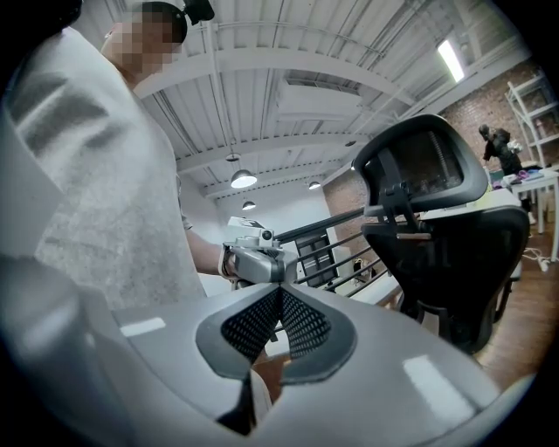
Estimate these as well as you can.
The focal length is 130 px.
(1) Which one is more in the foreground, the surface at x=177, y=126 or the surface at x=245, y=151?
Solution: surface at x=177, y=126
(2) Is the surface at x=314, y=149 nearer the camera than the surface at x=276, y=223, or is it the reverse?
Solution: surface at x=314, y=149
(3) What distance is the surface at x=251, y=175 from the camera at in meters?
Solution: 2.34
(4) Would you say the surface at x=197, y=115 lies more than 3 m from where the camera is? Reply YES or NO.
Solution: NO.
(5) Compute the depth of the surface at x=276, y=211 in camera coordinates. Answer in meters.
Solution: 5.86
(6) how far between the surface at x=276, y=223 and the surface at x=314, y=149
Answer in meters.
Solution: 3.36
